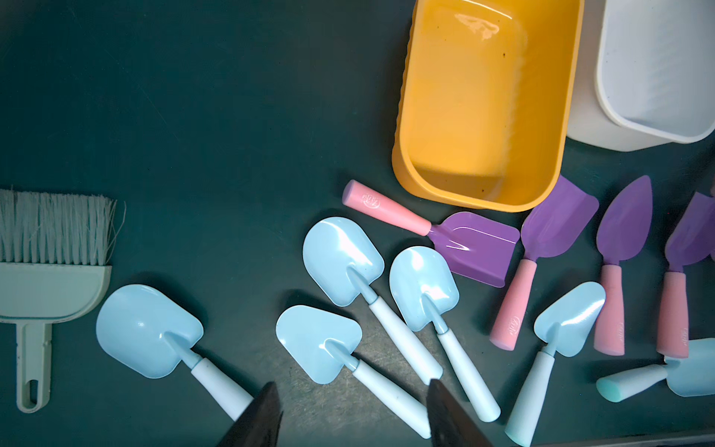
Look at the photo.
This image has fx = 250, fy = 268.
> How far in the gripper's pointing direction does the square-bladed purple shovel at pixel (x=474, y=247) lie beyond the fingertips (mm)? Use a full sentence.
To be level with the square-bladed purple shovel at pixel (x=474, y=247), the gripper must still advance 187 mm.
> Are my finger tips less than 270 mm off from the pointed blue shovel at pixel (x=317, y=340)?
yes
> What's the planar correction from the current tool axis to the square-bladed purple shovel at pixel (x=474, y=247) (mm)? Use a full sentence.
It's 138 mm to the right and 54 mm down in the gripper's frame.
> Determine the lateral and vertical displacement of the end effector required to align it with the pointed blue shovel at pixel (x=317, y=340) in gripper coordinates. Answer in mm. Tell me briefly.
Shift 38 mm to the left and 123 mm down.
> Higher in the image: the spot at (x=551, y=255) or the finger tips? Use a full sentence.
The spot at (x=551, y=255) is higher in the image.
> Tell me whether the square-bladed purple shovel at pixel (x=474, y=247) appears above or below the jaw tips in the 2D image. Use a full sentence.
In the 2D image, the square-bladed purple shovel at pixel (x=474, y=247) is above the jaw tips.
